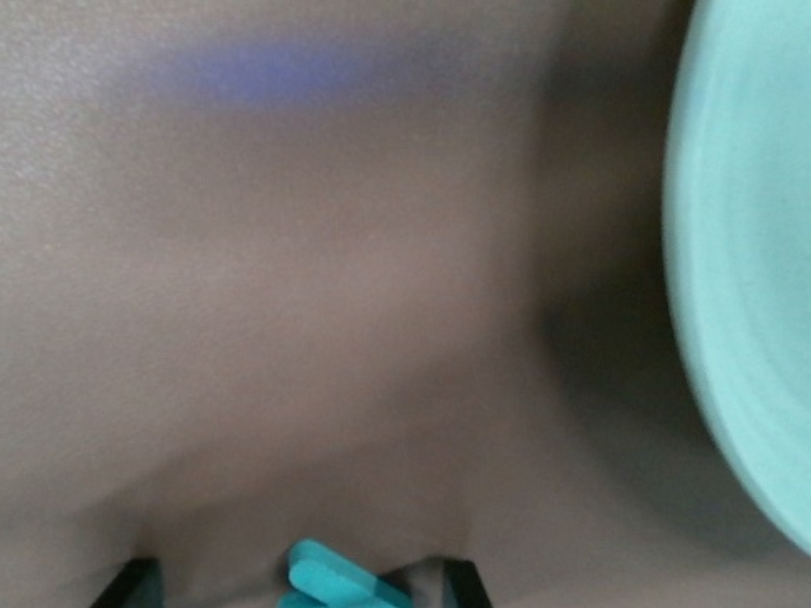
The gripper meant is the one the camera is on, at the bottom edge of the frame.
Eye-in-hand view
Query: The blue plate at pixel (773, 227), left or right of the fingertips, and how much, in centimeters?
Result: right by 9.1
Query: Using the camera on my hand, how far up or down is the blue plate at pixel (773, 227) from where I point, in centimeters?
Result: up by 8.8
